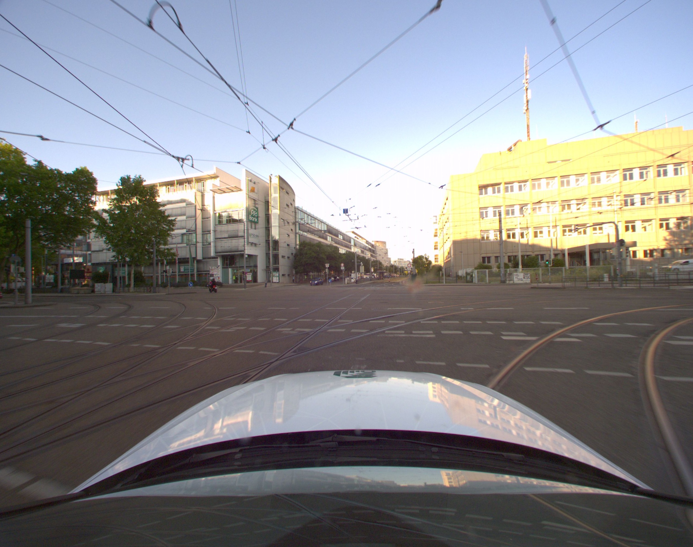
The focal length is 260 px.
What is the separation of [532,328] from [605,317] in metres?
3.52

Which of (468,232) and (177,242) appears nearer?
(468,232)

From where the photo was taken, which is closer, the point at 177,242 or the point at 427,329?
the point at 427,329

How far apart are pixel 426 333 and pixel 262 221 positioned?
201ft

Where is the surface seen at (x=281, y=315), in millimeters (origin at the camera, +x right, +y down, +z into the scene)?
(-2931, 1801, 10901)

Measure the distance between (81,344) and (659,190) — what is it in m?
73.0

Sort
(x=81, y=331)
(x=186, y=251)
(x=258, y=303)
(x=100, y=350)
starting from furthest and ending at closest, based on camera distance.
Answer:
(x=186, y=251) > (x=258, y=303) > (x=81, y=331) > (x=100, y=350)

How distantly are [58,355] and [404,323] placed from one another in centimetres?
870

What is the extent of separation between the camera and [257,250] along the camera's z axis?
59305 mm

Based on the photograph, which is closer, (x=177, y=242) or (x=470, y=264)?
(x=470, y=264)

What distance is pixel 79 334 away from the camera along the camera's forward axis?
7838 millimetres

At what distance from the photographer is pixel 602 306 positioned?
11.2m

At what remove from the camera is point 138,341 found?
275 inches

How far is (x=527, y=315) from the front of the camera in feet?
30.4

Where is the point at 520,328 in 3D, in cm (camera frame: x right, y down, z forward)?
(465, 155, 714)

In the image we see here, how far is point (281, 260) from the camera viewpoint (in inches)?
2355

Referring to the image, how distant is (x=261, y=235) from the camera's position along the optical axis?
61060 mm

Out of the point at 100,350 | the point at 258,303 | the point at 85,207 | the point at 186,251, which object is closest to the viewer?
the point at 100,350

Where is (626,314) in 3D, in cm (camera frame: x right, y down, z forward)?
(959, 146, 903)

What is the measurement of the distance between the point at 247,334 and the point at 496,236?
60.2 meters

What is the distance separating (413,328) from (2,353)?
10.1 meters

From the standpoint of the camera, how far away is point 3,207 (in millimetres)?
32787

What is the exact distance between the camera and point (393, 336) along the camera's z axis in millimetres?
6668
